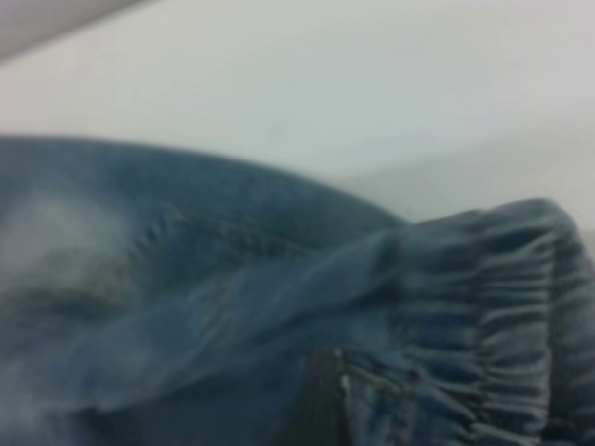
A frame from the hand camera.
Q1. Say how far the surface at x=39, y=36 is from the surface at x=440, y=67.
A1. About 13.1 inches.

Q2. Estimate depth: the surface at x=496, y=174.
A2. About 9.2 inches.

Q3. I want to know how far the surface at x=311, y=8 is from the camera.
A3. About 11.9 inches.

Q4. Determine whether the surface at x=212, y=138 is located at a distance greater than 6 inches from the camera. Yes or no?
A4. Yes.

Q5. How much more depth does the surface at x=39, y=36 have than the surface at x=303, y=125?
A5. About 6.6 inches.

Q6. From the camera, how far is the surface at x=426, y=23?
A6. About 10.4 inches.

